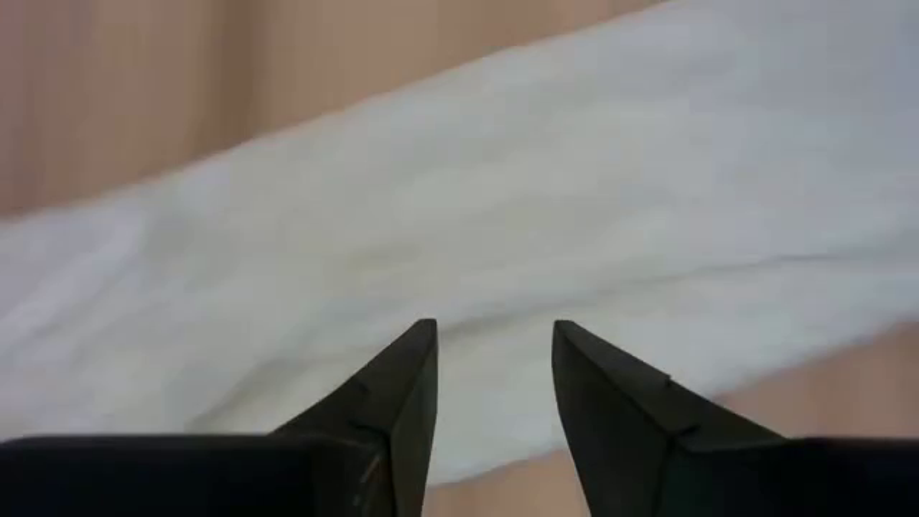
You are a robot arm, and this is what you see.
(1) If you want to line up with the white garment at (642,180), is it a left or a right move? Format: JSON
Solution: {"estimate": "right"}
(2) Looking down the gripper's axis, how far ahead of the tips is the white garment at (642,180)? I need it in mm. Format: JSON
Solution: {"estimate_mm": 146}
